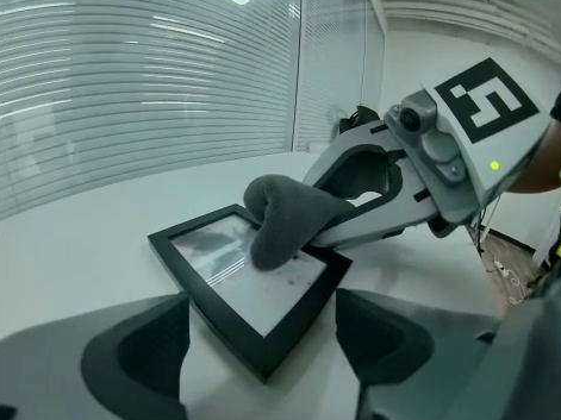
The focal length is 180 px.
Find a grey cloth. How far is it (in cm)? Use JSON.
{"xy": [291, 211], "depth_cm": 11.8}
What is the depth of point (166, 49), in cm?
31.2
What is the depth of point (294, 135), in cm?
73.6
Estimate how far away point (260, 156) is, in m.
0.654
